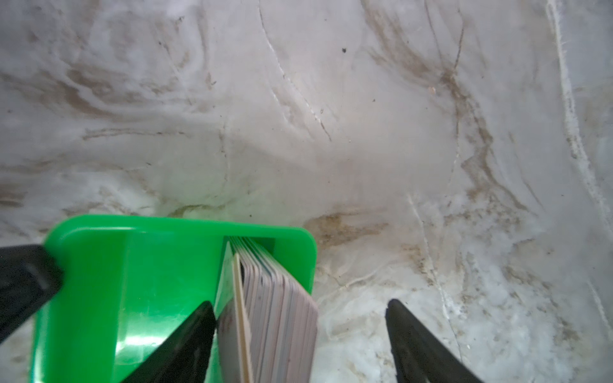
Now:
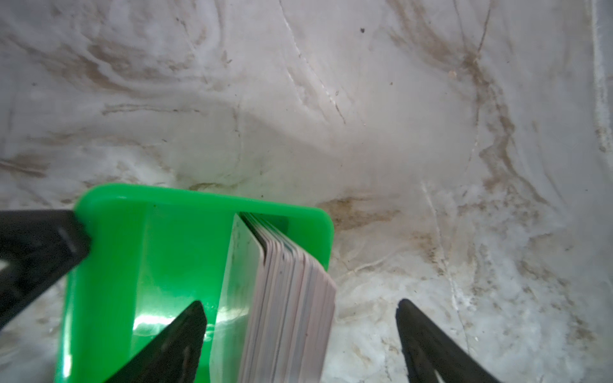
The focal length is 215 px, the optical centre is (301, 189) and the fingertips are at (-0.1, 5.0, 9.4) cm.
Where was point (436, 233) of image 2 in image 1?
[424, 244]
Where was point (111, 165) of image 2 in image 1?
[92, 191]
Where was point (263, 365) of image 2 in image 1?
out of view
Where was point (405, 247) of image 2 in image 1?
[395, 259]
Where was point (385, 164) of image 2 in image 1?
[371, 179]
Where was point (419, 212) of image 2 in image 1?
[406, 224]
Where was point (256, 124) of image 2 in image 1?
[242, 144]
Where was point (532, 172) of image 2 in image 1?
[511, 181]
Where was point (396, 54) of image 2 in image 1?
[377, 72]
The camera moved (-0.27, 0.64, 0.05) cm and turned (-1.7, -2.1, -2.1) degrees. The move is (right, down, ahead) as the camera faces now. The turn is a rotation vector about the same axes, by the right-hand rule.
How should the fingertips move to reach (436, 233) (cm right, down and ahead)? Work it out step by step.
Match in image 1: (424, 244)
Lens distortion: small
Without the rotation = (424, 244) rotated by (1.7, 2.1, 2.1) degrees = (432, 243)
Shift in y = 243 - 233 = 10 px
Pixels from centre = 243 - 189 = 54 px
Depth = (focal length × move down - pixels from centre × move ahead) / shift = (215 × 0.64 - 54 × 0.05) / 10 = (137.6 - 2.7) / 10 = 134.9 / 10 = 13.5 cm
Right of the camera ≈ 8.5 cm
Down from the camera ≈ 2.6 cm
From the fingertips = (right, down, depth) - fingertips = (8.5, 2.6, 13.5) - (-0.1, 5.0, 9.4) = (8.6, -2.4, 4.1) cm
If I closed now, would that point be between the fingertips? no
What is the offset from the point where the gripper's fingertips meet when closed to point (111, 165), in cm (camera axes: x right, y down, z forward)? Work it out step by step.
Match in image 1: (92, 191)
Lens distortion: small
Without the rotation = (92, 191) rotated by (1.7, 2.1, 2.1) degrees = (107, 177)
Shift in y = 177 - 165 = 12 px
Pixels from centre = 177 - 189 = -12 px
Depth = (focal length × move down - pixels from centre × move ahead) / shift = (215 × 0.64 - (-12) × 0.05) / 12 = (137.6 - (-0.6)) / 12 = 138.2 / 12 = 11.5 cm
Right of the camera = (x - centre x) × depth / focal length = (111 - 301) × 11.5 / 215 = -10.2 cm
Down from the camera = (y - centre y) × depth / focal length = (165 - 189) × 11.5 / 215 = -1.3 cm
From the fingertips = (right, down, depth) - fingertips = (-10.2, -1.3, 11.5) - (-0.1, 5.0, 9.4) = (-10.1, -6.3, 2.1) cm
If I closed now, would that point be between the fingertips? no
